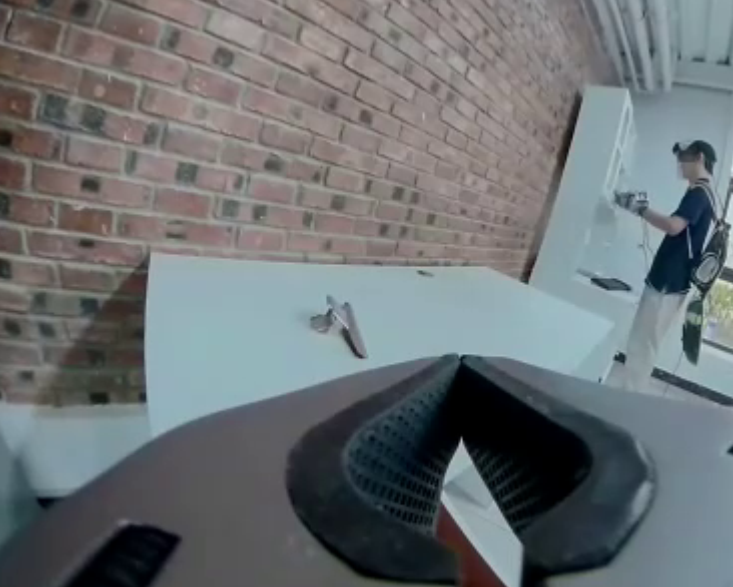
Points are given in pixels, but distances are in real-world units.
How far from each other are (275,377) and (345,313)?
0.190m

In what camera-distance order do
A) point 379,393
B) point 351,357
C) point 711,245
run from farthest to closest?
1. point 711,245
2. point 351,357
3. point 379,393

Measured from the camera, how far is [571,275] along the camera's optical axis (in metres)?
1.400

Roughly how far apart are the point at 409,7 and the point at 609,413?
0.930 metres

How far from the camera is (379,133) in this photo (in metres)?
0.734

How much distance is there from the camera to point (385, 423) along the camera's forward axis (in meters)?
0.084

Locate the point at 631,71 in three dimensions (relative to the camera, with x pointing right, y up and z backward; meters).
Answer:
(2.071, 1.718, -1.362)

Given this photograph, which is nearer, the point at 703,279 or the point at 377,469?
the point at 377,469

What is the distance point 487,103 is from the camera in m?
0.886

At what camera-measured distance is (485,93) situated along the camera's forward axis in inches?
33.70

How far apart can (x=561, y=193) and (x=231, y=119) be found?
1.618 meters

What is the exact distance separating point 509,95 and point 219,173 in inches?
42.07

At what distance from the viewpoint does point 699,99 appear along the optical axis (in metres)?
1.179

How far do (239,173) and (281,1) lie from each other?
0.372 m

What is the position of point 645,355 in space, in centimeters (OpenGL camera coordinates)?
(152.5, -46.4, -129.7)

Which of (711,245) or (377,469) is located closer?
(377,469)

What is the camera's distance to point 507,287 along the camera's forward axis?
1.039 metres

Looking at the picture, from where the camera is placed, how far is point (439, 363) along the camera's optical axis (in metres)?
0.107

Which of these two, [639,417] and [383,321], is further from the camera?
[383,321]

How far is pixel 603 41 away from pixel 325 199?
2.264m

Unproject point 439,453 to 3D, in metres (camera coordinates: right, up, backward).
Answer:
(0.023, -0.058, -0.106)

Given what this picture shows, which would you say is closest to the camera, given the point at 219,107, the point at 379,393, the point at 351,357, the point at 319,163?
the point at 379,393

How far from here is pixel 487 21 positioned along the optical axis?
27.53 inches
